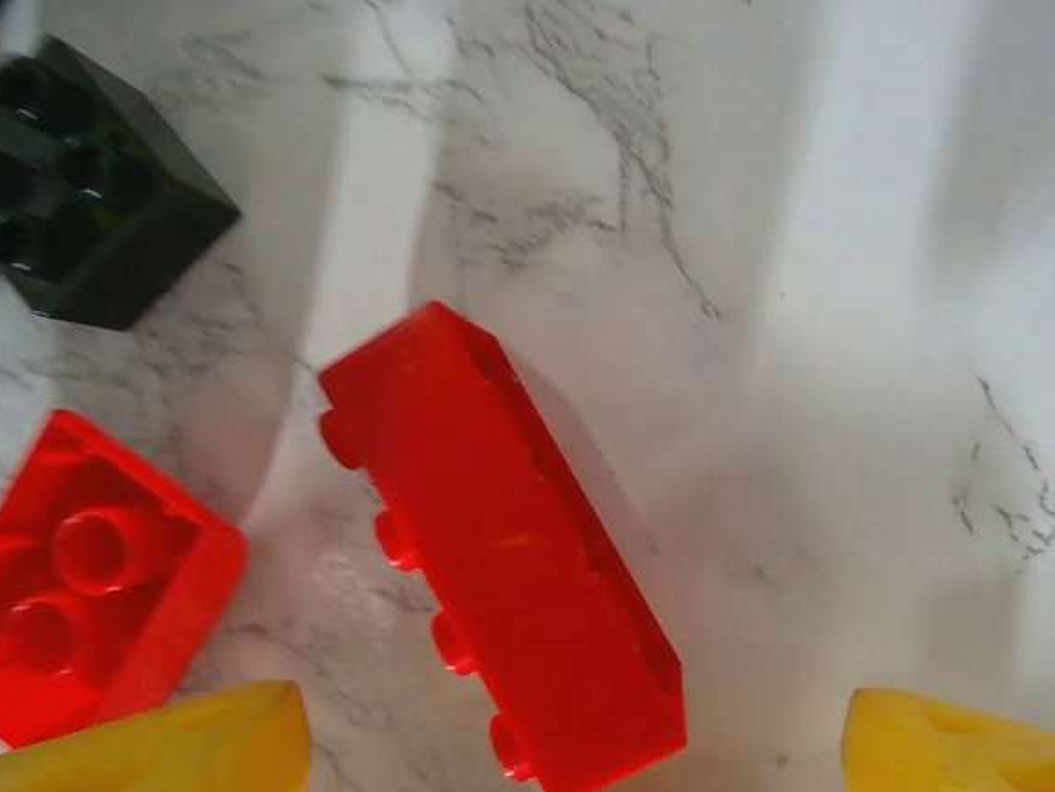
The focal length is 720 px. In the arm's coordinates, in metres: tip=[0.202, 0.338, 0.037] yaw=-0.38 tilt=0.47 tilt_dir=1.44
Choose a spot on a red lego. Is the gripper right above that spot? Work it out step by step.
Red lego: at (545, 613)
Going straight down, the gripper lands at: (576, 722)
Gap right in the image ≈ -0.003 m
Gap up in the image ≈ 0.015 m
Image right, in the arm's axes = (cos(yaw), sin(yaw)) = (cos(-0.38), sin(-0.38)) = (0.929, -0.371)
Image up, in the arm's axes = (-sin(yaw), cos(yaw)) = (0.371, 0.929)
Move = gap right · image right + gap up · image up = -0.003 · (0.929, -0.371) + 0.015 · (0.371, 0.929) = (0.003, 0.015) m
New position = tip + move = (0.202, 0.338) + (0.003, 0.015) = (0.205, 0.353) m
Length of the move = √(0.003² + 0.015²) = 0.015 m
Lined up (within 0.02 m)? 0.015 < 0.02, so yes
